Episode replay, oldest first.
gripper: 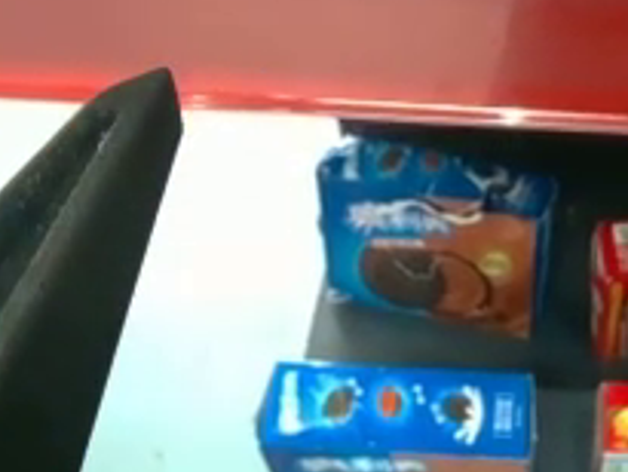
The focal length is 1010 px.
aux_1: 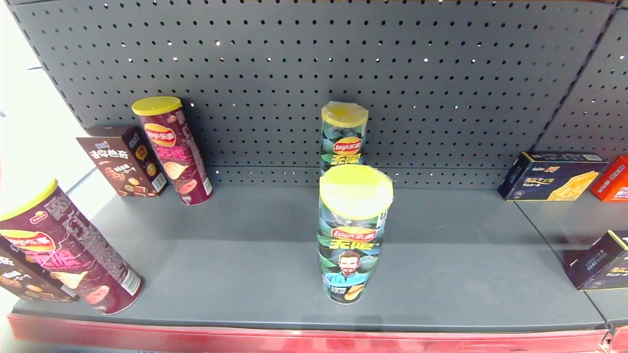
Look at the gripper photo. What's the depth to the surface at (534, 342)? 60.8 centimeters
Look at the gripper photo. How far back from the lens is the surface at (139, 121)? 11.8 centimeters
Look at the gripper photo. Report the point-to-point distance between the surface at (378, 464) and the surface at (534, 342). 15.2 centimeters
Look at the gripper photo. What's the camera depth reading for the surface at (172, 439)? 121.9 centimeters
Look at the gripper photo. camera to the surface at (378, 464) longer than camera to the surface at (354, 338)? no
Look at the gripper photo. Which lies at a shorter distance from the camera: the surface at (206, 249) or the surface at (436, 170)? the surface at (436, 170)
